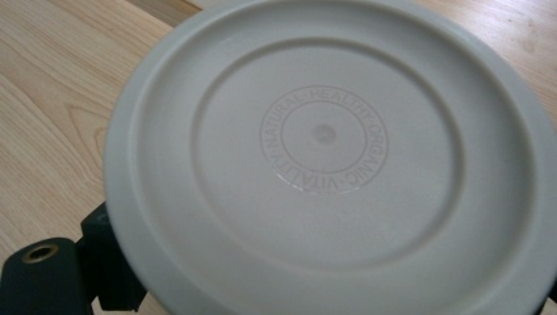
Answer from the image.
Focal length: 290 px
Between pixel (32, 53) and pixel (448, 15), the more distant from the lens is pixel (448, 15).
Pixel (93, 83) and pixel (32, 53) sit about 0.058 m from each other.
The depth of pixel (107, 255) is 0.064 m.
